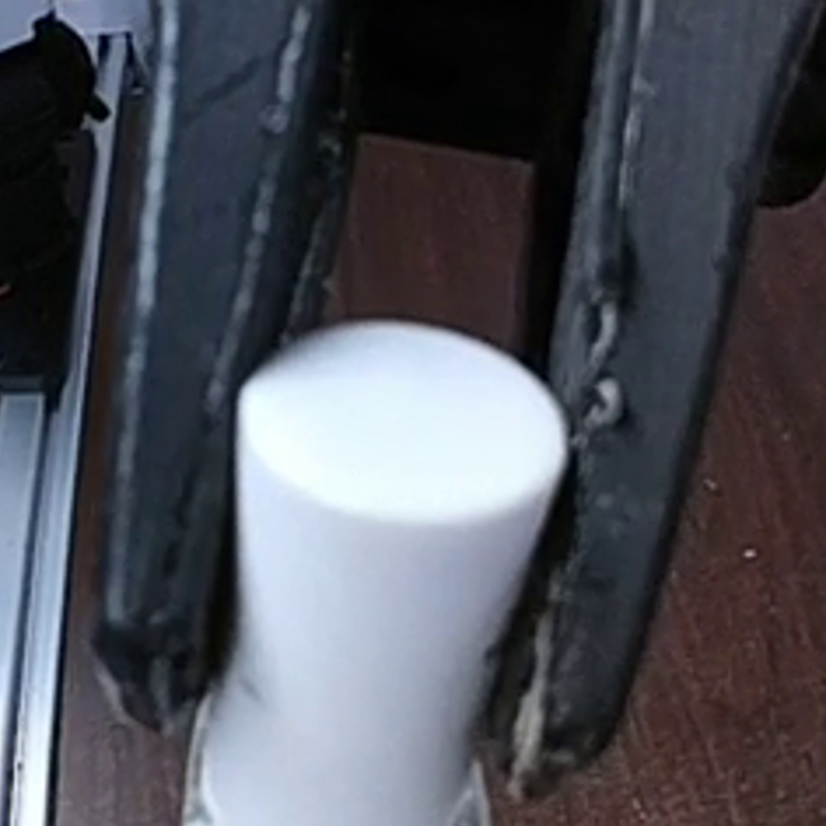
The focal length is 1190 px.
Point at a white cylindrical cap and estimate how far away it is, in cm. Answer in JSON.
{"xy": [400, 467], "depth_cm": 5.2}
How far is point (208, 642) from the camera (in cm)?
6.1
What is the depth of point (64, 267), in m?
0.593
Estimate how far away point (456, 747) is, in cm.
6.1
